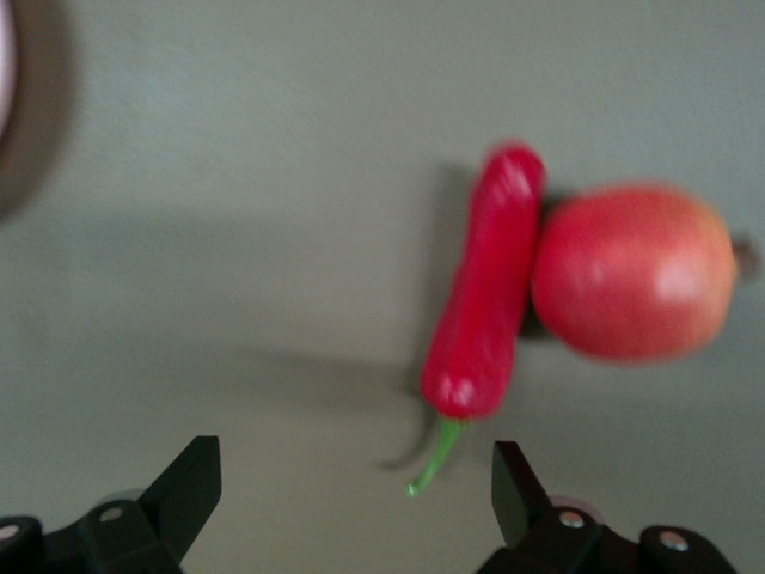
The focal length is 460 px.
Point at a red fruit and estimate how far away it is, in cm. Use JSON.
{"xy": [634, 278], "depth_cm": 17.0}
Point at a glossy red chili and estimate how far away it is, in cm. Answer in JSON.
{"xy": [469, 364], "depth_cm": 21.4}
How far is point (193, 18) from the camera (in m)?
0.225
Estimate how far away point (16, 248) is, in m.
0.254
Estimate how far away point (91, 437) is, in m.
0.273
